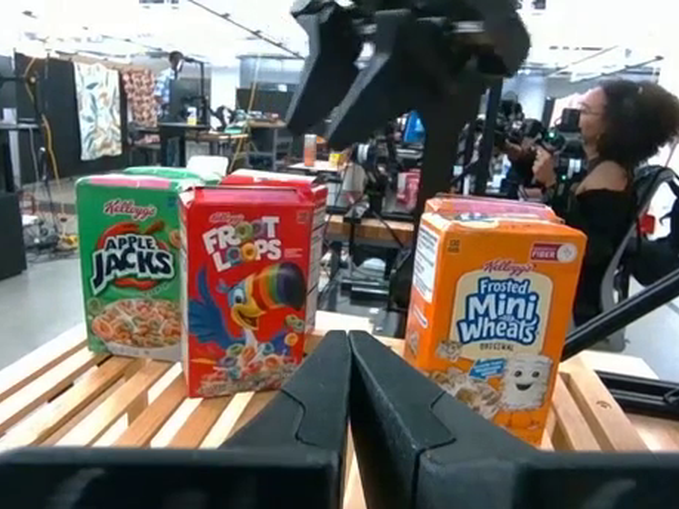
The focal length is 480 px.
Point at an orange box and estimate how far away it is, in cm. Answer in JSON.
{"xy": [493, 317], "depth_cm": 24.5}
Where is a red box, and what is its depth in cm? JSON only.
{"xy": [262, 286], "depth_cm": 28.7}
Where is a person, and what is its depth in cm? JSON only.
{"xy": [616, 148], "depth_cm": 156.8}
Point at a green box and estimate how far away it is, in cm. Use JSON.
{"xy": [130, 264], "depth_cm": 31.8}
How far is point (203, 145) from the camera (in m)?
4.964
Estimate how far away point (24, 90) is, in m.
3.954
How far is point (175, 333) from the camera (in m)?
0.327
